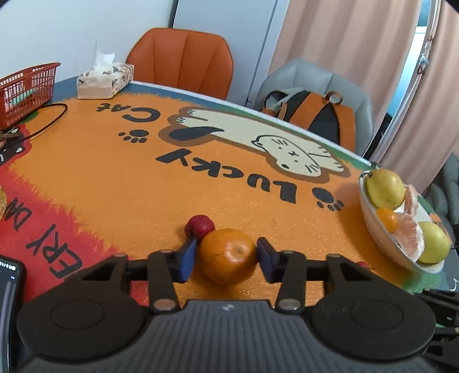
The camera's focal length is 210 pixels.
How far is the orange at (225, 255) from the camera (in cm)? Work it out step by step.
Real span ≈ 3.8 cm
Edges: (223, 228), (229, 284)
Apparent span = √((229 − 223)² + (284 − 228)²) = 56 px
Depth = focal length × real span ÷ apparent span = 210 × 3.8 ÷ 56 = 14.2 cm
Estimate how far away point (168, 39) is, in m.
0.759
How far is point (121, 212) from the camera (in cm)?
17.9
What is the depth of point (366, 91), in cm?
115.2
